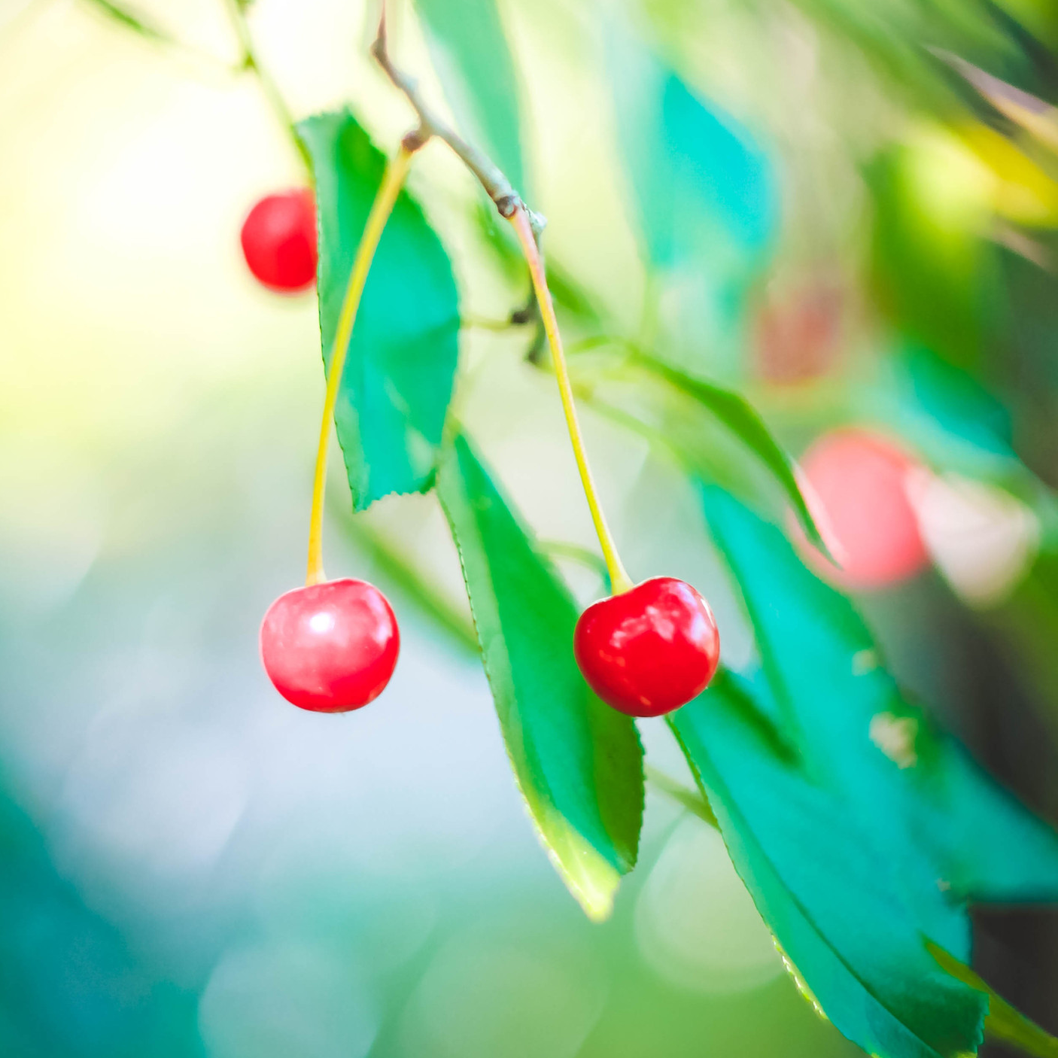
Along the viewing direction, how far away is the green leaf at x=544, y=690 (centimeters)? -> It's roughly 15.4 centimeters from the lens.
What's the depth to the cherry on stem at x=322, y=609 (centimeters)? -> I'd say 15.4 centimeters.
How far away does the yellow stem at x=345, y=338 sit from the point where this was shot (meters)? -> About 0.143 meters.
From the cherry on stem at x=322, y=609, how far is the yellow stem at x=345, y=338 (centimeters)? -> About 3.3 centimeters apart.
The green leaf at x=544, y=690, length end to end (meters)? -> That's around 0.057 meters.
